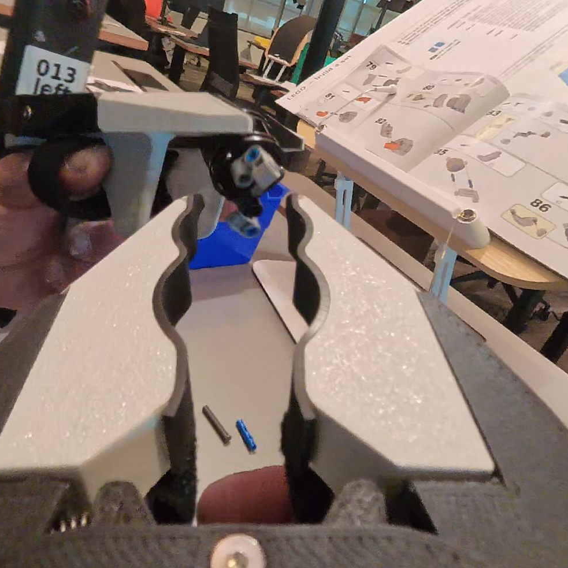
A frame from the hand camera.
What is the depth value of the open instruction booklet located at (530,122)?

0.38 m

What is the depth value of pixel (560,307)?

2.80 m

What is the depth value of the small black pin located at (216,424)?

0.33 m

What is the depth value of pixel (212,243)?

0.49 m

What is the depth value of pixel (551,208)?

0.34 m

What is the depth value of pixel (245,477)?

0.26 m

